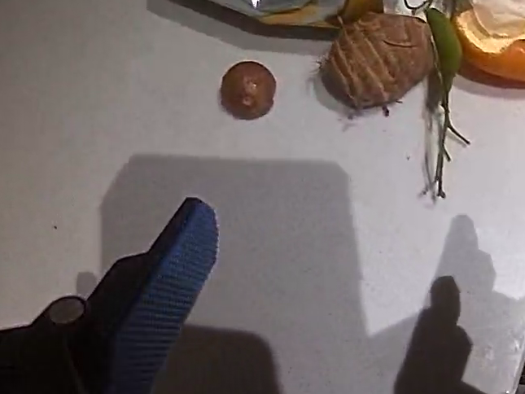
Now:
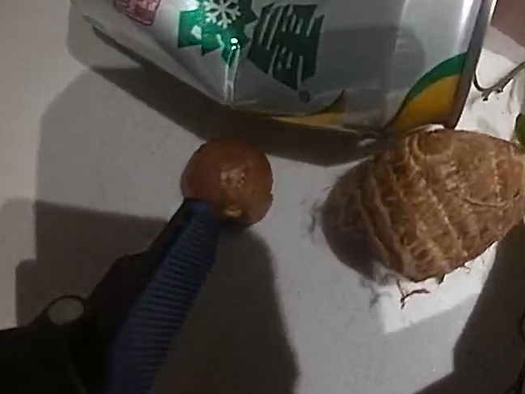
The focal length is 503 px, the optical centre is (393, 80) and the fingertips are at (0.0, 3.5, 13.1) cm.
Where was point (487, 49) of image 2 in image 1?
out of view
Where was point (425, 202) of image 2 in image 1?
[364, 45]
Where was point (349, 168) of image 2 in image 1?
[330, 55]
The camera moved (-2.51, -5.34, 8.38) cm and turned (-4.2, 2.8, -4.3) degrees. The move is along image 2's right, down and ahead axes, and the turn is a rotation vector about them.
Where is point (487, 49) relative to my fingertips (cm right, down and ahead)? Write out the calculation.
Match in image 1: out of view, so can't triangulate
Estimated depth ≈ 15.7 cm
Right of the camera = (x - centre x) · depth / focal length = (487 - 393) · 15.7 / 503 = 2.9 cm
Down from the camera = (y - centre y) · depth / focal length = (49 - 80) · 15.7 / 503 = -1.0 cm
Offset = (right, down, depth) - fingertips = (2.9, -1.0, 15.7) - (0.0, 3.5, 13.1) = (2.9, -4.5, 2.6) cm
Between the fingers? no
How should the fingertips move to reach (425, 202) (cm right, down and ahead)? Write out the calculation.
Match in image 1: (364, 45)
Lens distortion: small
Without the rotation = (364, 45) rotated by (4.2, -2.8, 4.3) degrees = (343, 4)
Shift in y = 4 - 202 = -198 px
Pixels from centre = 4 - 80 = -76 px
Depth = (focal length · move down - pixels from centre · move ahead) / shift = (503 · (-5.34) - (-76) · 8.38) / (-198) = (-2686.02 - (-636.88)) / (-198) = -2049.14 / (-198) = 10.3 cm
Right of the camera = (x - centre x) · depth / focal length = (425 - 393) · 10.3 / 503 = 0.7 cm
Down from the camera = (y - centre y) · depth / focal length = (202 - 80) · 10.3 / 503 = 2.5 cm
Offset = (right, down, depth) - fingertips = (0.7, 2.5, 10.3) - (0.0, 3.5, 13.1) = (0.7, -1.0, -2.8) cm
Between the fingers? maybe
